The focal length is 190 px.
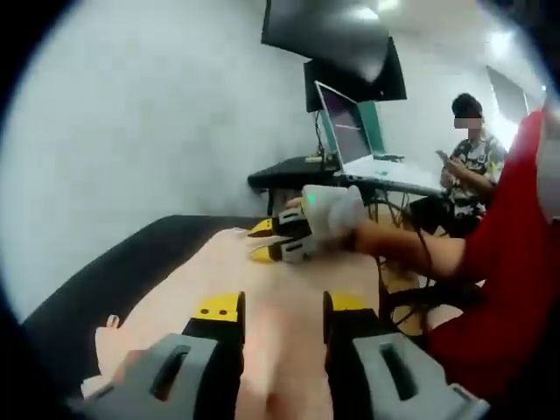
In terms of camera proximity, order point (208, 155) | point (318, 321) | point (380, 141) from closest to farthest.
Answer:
point (318, 321) → point (380, 141) → point (208, 155)

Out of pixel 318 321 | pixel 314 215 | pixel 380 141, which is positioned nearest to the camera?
pixel 318 321

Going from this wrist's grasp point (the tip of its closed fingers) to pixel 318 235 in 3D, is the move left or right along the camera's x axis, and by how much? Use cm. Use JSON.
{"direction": "right", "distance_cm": 4.8}

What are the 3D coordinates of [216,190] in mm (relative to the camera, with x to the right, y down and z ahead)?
(-330, -100, 870)

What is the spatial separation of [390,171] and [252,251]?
41.0 centimetres

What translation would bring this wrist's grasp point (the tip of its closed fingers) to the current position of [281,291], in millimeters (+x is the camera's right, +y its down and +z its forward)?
(0, 55, 101)

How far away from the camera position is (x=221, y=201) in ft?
2.987

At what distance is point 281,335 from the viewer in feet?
0.526

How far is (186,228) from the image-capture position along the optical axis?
469 mm

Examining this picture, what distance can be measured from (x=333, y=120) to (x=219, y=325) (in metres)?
0.442

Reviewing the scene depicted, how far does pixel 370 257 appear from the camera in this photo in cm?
26.4

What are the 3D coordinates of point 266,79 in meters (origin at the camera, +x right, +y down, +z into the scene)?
(-0.127, -0.984, 1.130)

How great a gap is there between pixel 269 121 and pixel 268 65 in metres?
0.501

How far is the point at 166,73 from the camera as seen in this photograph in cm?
47.8

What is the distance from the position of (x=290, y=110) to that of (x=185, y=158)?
3.905ft

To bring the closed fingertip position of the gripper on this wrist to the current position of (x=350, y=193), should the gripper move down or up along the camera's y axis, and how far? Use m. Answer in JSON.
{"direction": "up", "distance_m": 0.072}

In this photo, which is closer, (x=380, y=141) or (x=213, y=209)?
(x=380, y=141)

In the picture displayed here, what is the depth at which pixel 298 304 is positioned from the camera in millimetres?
202

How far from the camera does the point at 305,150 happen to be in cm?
192.2

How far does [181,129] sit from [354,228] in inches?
29.12

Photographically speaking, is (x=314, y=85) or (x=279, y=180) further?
(x=279, y=180)

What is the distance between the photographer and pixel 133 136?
0.437 meters

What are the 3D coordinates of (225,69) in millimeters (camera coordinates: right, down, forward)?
(-323, -783, 771)

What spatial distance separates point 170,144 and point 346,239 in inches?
27.55

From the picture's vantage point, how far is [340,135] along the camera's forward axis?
0.413 meters

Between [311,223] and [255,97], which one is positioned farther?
[255,97]

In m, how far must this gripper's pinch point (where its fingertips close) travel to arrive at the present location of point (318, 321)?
0.094
